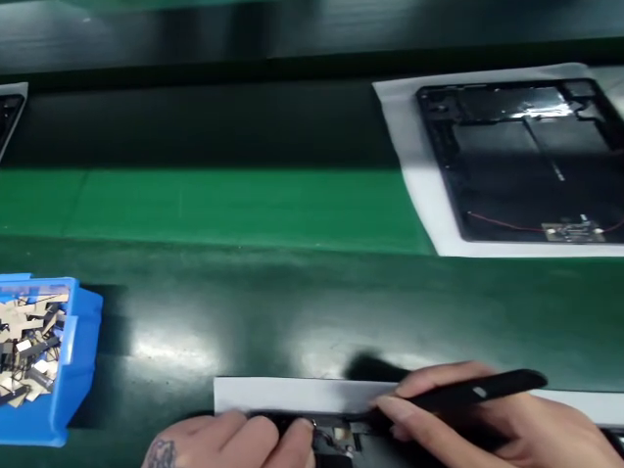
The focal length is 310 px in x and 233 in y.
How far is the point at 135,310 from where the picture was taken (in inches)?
8.96

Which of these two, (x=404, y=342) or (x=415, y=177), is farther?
(x=415, y=177)

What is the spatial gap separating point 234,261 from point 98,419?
0.194 metres

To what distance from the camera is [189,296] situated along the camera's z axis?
245mm

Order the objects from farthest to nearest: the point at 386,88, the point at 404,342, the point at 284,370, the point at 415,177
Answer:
the point at 386,88 → the point at 415,177 → the point at 404,342 → the point at 284,370

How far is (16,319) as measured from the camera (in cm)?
18.7

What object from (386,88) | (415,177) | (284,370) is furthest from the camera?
(386,88)

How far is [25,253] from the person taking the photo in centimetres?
22.6

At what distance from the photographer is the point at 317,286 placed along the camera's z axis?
275mm

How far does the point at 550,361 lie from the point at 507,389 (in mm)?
116

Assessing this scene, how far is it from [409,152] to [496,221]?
0.112 metres

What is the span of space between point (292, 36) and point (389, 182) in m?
0.815

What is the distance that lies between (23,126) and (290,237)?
1.365 ft

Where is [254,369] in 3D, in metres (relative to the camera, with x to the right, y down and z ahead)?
(-0.039, 0.135, 0.230)

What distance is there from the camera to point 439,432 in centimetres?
18.6

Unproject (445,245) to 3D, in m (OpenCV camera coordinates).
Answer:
(0.099, 0.014, 0.322)

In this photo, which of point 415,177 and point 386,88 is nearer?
point 415,177

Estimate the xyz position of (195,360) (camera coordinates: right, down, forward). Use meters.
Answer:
(-0.082, 0.129, 0.220)

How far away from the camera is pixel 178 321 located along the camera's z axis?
0.232 metres

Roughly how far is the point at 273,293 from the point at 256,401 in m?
0.104

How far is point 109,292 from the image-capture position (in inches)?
9.05

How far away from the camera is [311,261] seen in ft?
0.952
